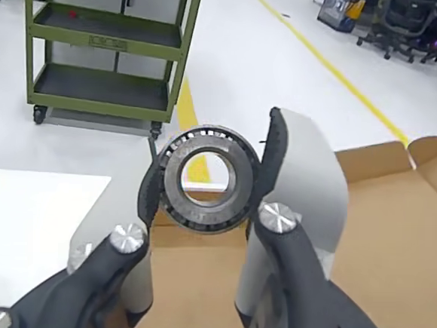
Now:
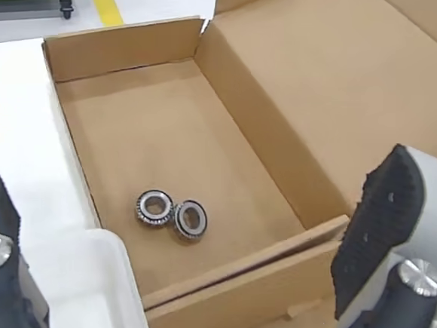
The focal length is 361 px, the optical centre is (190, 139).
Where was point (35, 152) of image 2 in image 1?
hidden
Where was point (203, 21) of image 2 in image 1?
hidden
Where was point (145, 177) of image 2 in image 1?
out of view
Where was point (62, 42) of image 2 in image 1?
hidden
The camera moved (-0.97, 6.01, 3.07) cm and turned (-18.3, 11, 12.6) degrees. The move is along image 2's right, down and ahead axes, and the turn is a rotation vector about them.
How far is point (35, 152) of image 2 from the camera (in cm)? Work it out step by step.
Same point in image 1: hidden, so can't triangulate
Depth by eye ≈ 39.4 cm
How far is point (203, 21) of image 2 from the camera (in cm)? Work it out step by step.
Same point in image 1: hidden, so can't triangulate
Depth by eye ≈ 48.0 cm
